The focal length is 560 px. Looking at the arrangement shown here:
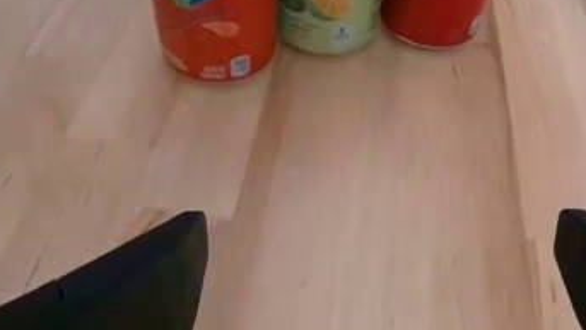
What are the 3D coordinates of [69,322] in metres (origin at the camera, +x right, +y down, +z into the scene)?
(-0.025, 0.018, 0.066)

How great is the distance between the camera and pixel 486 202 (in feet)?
0.896

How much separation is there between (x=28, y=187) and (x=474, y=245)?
0.212m

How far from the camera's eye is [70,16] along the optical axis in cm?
34.4

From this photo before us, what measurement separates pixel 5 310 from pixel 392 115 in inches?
10.12

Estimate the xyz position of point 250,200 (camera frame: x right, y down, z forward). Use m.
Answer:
(-0.020, 0.017, 0.269)

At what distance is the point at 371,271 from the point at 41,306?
193 millimetres

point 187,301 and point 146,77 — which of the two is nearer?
point 187,301

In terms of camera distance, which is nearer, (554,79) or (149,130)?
(149,130)

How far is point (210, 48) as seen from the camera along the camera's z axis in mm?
285

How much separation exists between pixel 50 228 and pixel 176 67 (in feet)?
0.349

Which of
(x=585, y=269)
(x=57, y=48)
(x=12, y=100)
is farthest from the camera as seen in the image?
(x=57, y=48)

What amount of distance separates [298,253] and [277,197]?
3.2 cm

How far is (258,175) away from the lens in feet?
0.911

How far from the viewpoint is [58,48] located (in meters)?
0.326

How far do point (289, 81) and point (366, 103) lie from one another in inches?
1.82

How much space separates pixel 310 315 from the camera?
0.236 metres

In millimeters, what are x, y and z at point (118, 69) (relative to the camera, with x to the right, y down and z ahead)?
(-98, -54, 318)

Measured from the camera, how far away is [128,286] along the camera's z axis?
7.8 cm

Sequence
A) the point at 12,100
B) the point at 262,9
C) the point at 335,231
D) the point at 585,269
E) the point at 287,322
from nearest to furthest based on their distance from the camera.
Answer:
1. the point at 585,269
2. the point at 287,322
3. the point at 335,231
4. the point at 262,9
5. the point at 12,100

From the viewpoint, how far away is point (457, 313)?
0.781 feet

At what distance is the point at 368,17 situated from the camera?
0.317 m

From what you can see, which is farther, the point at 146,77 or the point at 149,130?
the point at 146,77
